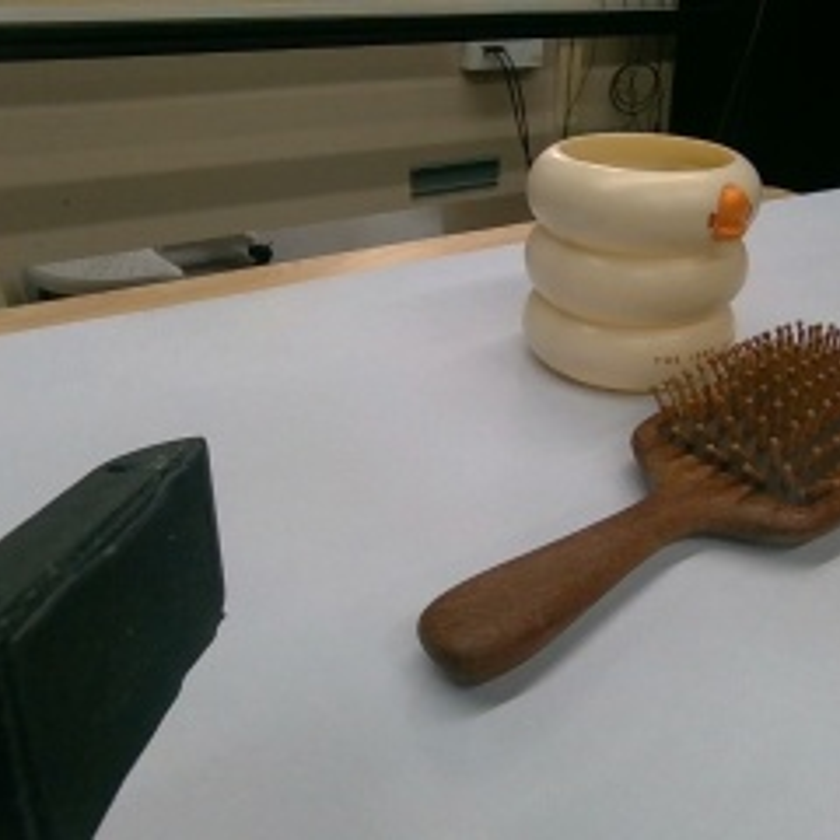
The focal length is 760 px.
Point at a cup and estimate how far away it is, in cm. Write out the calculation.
Position in the image: (642, 253)
Endpoints: (525, 257), (746, 269)
Apparent span = √((746 − 525)² + (269 − 257)²) = 221 px
Real span ≈ 9.7 cm
Distance from the camera = focal length × real span ÷ apparent span = 760 × 9.7 ÷ 221 = 33.4 cm
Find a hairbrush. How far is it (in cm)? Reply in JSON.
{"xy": [701, 481], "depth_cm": 26.2}
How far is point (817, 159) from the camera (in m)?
1.245
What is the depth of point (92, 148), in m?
1.258
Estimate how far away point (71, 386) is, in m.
0.347
